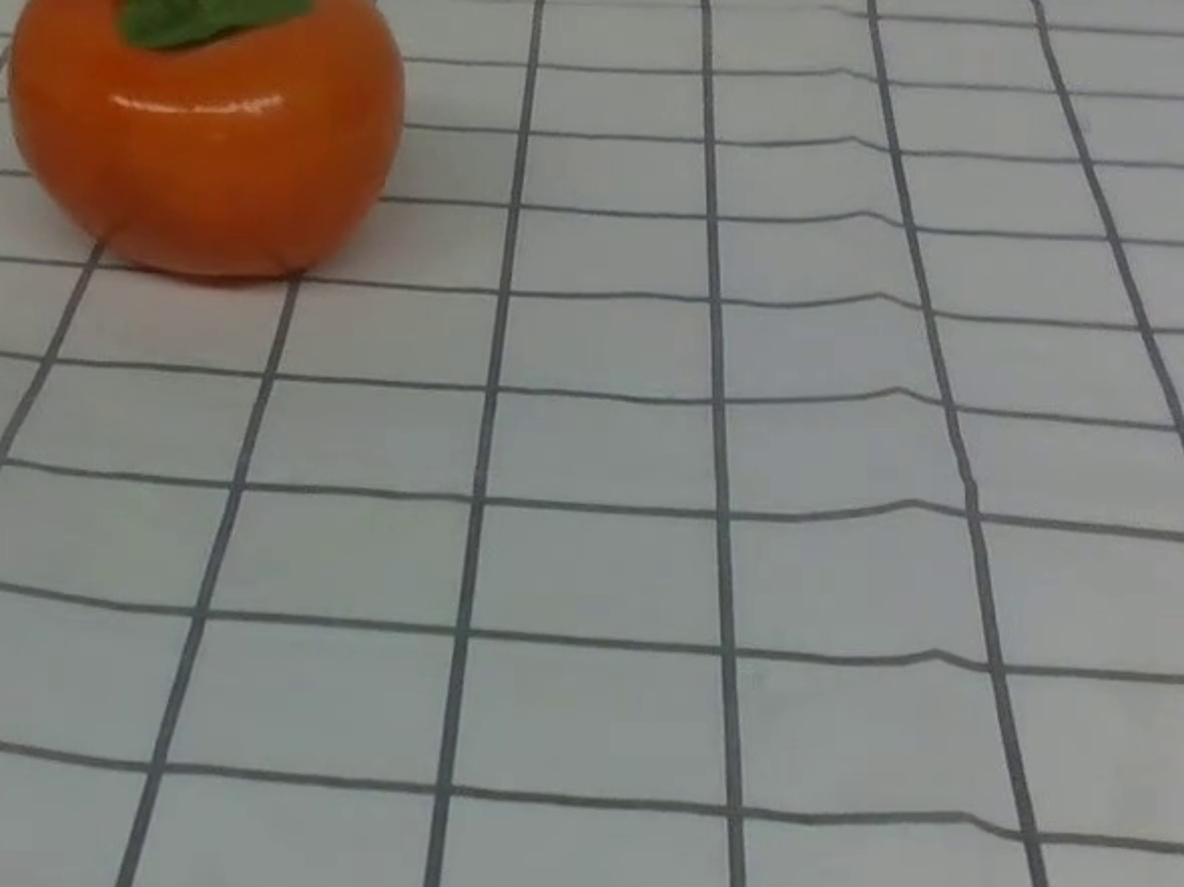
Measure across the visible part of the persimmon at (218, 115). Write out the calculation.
Physical size ≈ 8.3 cm
Edge pixels: (13, 115), (402, 115)
Size in pixels = 402 - 13 = 389 px
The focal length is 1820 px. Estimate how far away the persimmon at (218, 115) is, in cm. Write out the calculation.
Distance = focal length · physical size / size in pixels = 1820 · 8.3 / 389 = 38.8 cm
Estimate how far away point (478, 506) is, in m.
0.355
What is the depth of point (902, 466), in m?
0.365
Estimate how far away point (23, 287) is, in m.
0.411
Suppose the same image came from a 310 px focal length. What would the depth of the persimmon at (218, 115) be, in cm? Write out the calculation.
Distance = focal length · physical size / size in pixels = 310 · 8.3 / 389 = 6.6 cm
